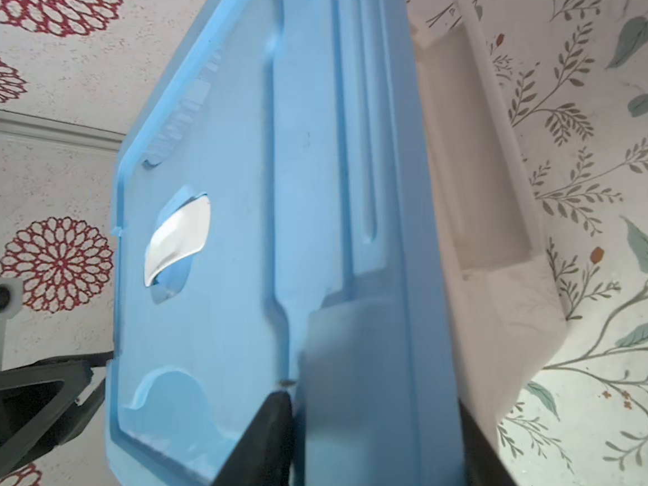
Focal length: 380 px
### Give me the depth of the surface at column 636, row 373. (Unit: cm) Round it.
Around 21 centimeters.

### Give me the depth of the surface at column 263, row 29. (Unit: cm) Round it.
Around 13 centimeters.

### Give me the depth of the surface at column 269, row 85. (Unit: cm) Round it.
Around 13 centimeters.

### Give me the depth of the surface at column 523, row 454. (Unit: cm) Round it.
Around 26 centimeters.

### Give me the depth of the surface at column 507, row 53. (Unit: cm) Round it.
Around 26 centimeters.

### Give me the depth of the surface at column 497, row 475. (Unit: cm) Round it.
Around 7 centimeters.

